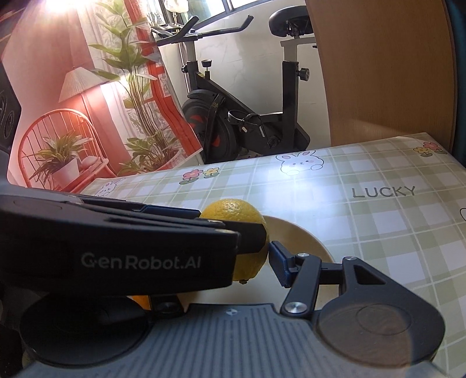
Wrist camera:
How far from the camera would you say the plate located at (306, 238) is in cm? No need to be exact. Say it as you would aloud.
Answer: Eighteen centimetres
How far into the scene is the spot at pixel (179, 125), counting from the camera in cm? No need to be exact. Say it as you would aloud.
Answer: One hundred fifteen centimetres
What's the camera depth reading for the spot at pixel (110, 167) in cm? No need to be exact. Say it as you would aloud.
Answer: Ninety-three centimetres
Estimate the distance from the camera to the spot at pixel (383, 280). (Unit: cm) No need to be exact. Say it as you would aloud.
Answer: Six centimetres
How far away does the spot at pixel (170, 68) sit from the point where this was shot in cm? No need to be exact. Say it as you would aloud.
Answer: One hundred twenty-one centimetres
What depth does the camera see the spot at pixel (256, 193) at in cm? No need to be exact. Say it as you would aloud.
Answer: Thirty centimetres
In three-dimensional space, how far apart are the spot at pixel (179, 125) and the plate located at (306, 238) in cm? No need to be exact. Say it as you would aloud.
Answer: One hundred twelve centimetres
